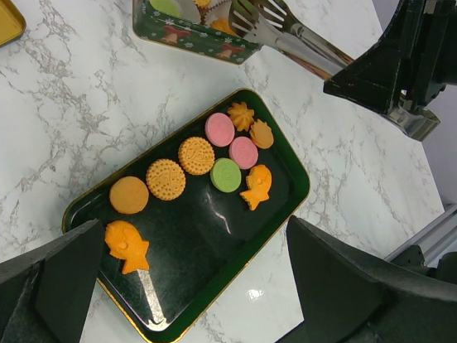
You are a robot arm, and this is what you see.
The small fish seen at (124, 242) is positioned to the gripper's left.
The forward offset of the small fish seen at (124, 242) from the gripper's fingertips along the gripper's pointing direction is 0.088 m.
